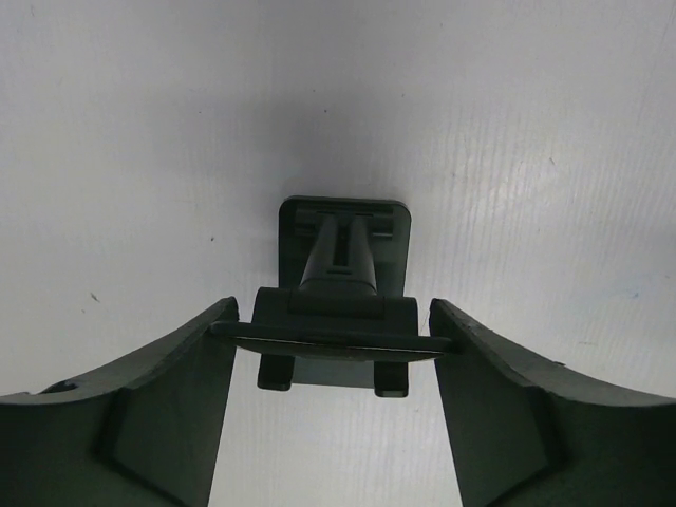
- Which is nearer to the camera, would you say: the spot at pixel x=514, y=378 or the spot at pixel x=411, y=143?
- the spot at pixel x=514, y=378
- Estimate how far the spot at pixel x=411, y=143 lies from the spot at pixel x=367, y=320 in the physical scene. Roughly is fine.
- approximately 5 inches
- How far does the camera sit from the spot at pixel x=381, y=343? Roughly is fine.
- approximately 4 inches
